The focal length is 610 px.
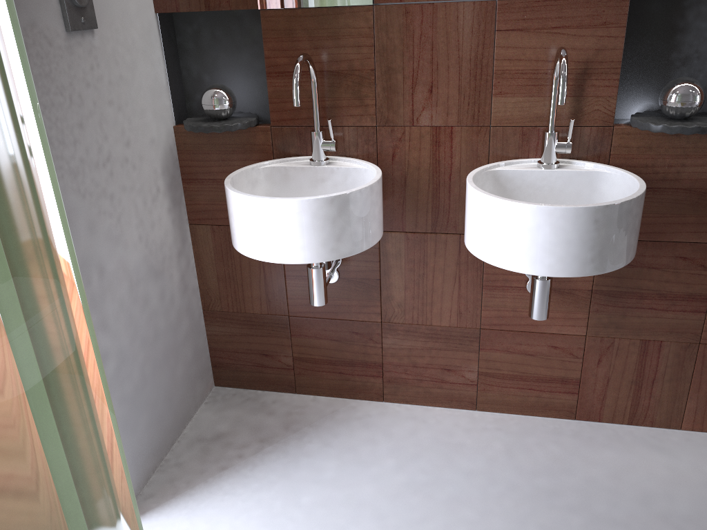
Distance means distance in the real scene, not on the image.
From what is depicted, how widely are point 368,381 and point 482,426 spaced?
15.9 inches

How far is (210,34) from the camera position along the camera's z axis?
184 cm

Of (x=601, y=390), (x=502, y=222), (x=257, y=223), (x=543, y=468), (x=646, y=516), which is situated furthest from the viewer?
(x=601, y=390)

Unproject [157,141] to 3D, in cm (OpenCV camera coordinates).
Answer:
(-57, -36, 178)

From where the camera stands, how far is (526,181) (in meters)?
1.63

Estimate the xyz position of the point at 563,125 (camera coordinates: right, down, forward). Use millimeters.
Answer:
(559, -371, 1633)

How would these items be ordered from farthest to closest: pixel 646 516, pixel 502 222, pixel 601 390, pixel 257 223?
pixel 601 390
pixel 646 516
pixel 257 223
pixel 502 222

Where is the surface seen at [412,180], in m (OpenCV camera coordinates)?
(0.17, -0.25, 1.78)

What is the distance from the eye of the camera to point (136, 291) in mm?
1709

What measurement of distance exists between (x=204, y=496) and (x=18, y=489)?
1.62 metres

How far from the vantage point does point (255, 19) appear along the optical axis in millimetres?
1799

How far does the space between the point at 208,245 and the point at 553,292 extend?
1.10 meters

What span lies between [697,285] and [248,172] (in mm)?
1307

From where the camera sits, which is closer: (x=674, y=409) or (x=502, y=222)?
(x=502, y=222)

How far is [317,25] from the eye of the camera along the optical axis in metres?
1.66

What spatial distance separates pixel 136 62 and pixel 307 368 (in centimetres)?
111

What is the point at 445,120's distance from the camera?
169 cm

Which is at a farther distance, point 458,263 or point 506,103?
point 458,263

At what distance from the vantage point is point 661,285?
5.75ft

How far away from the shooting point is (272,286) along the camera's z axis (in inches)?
79.7

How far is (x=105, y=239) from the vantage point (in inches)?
61.4

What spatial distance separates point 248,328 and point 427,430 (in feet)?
2.27

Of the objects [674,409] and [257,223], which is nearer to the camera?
[257,223]
